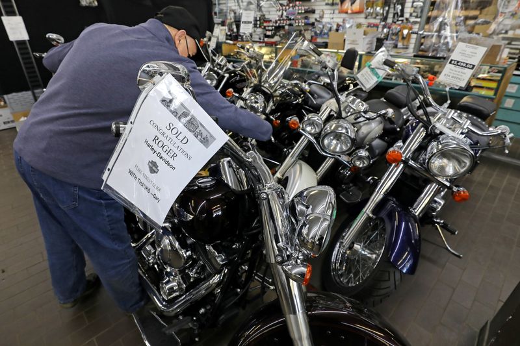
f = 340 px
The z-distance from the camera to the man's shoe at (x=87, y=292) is 1.7 metres.
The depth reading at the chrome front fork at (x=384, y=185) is 1.5 metres.
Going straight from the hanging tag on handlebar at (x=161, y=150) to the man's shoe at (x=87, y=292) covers 1.3 metres.
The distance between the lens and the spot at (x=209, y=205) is 1.1 metres.
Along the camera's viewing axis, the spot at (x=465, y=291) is 1.8 metres out.
